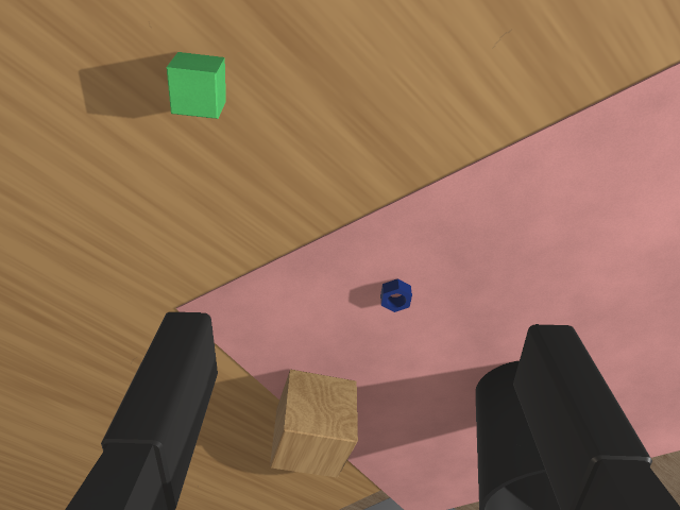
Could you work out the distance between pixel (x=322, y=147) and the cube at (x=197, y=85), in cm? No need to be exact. approx 6 cm
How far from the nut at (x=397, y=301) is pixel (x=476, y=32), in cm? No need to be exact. About 15 cm apart.
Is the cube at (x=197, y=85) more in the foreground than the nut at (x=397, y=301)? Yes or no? Yes
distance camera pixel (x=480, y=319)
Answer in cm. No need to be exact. Its depth is about 31 cm.
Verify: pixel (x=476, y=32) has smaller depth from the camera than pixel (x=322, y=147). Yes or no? Yes
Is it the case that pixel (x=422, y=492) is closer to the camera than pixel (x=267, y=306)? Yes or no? No
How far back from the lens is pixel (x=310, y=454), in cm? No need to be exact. Close to 32 cm.
